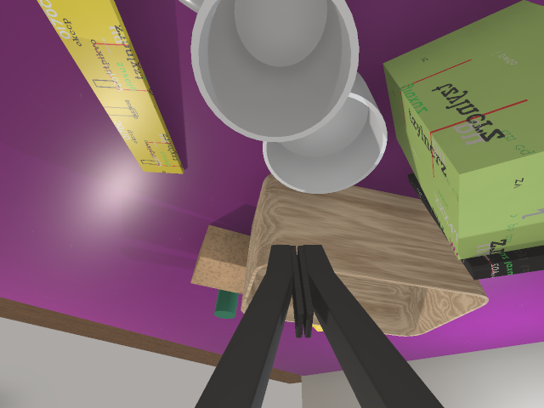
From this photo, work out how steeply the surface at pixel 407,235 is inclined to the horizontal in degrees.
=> 90
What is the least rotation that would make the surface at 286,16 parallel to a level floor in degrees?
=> 0
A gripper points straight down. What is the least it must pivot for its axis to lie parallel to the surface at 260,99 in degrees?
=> 0
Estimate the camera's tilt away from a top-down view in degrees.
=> 47
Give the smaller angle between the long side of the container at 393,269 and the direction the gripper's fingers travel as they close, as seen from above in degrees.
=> 13
